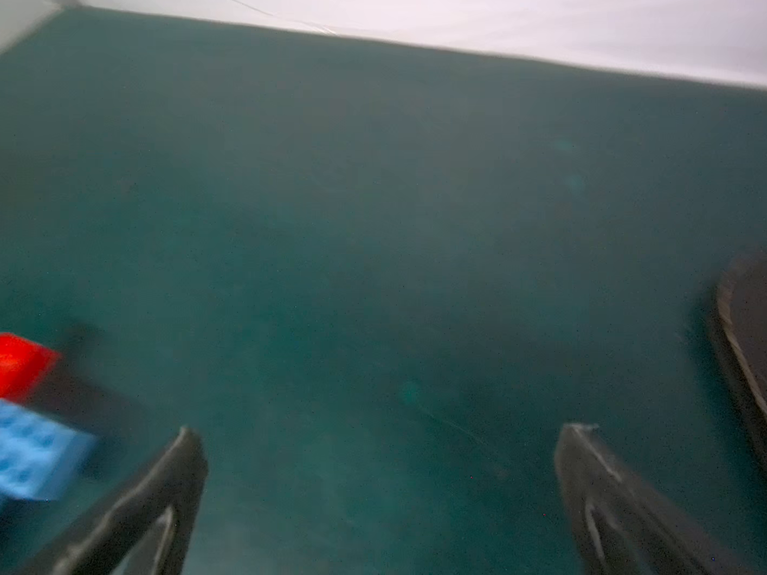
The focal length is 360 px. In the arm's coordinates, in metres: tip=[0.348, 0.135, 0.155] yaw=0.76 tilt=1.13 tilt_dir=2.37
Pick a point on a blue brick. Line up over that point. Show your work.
Blue brick: pixel (29, 456)
Spot straight below the gripper: (386, 509)
Offset right in the image ≈ -0.204 m
Offset up in the image ≈ 0.020 m
Image right, in the arm's axes = (cos(yaw), sin(yaw)) = (cos(0.76), sin(0.76)) = (0.725, 0.689)
Image up, in the arm's axes = (-sin(yaw), cos(yaw)) = (-0.689, 0.725)
Move = offset right × image right + offset up × image up = -0.204 × (0.725, 0.689) + 0.020 × (-0.689, 0.725) = (-0.162, -0.126) m
Target = tip + move = (0.348, 0.135) + (-0.162, -0.126) = (0.186, 0.009) m
Length of the move = √((-0.162)² + (-0.126)²) = 0.205 m
Lined up before moving (within 0.02 m)? 0.205 ≥ 0.02, so no
